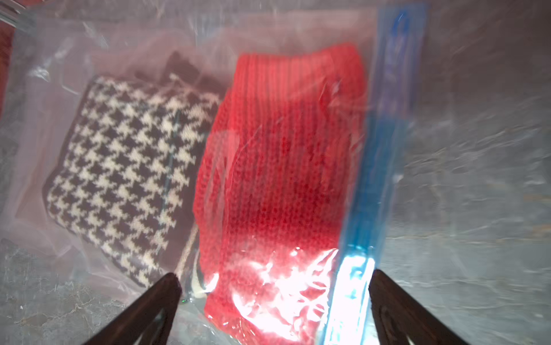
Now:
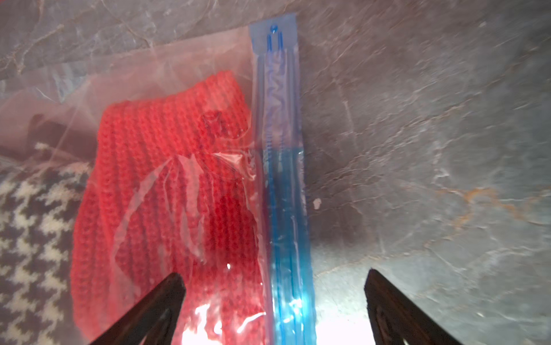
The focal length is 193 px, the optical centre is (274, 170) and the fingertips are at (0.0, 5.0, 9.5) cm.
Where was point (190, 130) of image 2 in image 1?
[311, 86]
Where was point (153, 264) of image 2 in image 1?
[258, 183]
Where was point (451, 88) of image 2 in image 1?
out of view
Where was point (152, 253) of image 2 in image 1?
[258, 175]
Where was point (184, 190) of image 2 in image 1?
[297, 133]
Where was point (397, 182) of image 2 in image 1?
[485, 178]
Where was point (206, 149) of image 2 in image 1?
[322, 104]
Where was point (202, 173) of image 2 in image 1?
[313, 123]
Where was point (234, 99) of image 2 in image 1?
[354, 68]
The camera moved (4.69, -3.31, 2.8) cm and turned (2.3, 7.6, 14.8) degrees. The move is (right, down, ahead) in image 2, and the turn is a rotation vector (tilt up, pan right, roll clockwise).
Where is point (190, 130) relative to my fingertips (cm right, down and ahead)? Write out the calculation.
Match in image 1: (311, 86)
Lens distortion: small
Without the rotation = (311, 86) rotated by (-2.3, -7.6, -14.8) degrees = (264, 92)
Shift in x = 264 − 190 = 74 px
Pixels from centre = 264 − 274 = -10 px
Depth = (focal length × move right − pixels from centre × move ahead) ÷ shift = (193 × 4.69 − (-10) × 2.8) ÷ 74 = (905.17 − (-28)) ÷ 74 = 933.17 ÷ 74 = 12.6 cm
Right of the camera = (x − centre x) × depth ÷ focal length = (190 − 274) × 12.6 ÷ 193 = -5.5 cm
Down from the camera = (y − centre y) × depth ÷ focal length = (130 − 170) × 12.6 ÷ 193 = -2.6 cm
Offset = (right, down, depth) − fingertips = (-5.5, -2.6, 12.6) − (0.0, 5.0, 9.5) = (-5.5, -7.6, 3.1) cm
If I closed now, would that point be between the fingertips? no
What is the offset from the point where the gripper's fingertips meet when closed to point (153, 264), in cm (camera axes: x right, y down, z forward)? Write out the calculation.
Match in image 1: (258, 183)
Lens distortion: small
Without the rotation = (258, 183) rotated by (-2.3, -7.6, -14.8) degrees = (237, 198)
Shift in x = 237 − 153 = 84 px
Pixels from centre = 237 − 274 = -37 px
Depth = (focal length × move right − pixels from centre × move ahead) ÷ shift = (193 × 4.69 − (-37) × 2.8) ÷ 84 = (905.17 − (-103.6)) ÷ 84 = 1008.77 ÷ 84 = 12.0 cm
Right of the camera ≈ -7.5 cm
Down from the camera ≈ 5.5 cm
Offset = (right, down, depth) − fingertips = (-7.5, 5.5, 12.0) − (0.0, 5.0, 9.5) = (-7.5, 0.5, 2.5) cm
If I closed now, would that point be between the fingertips? no
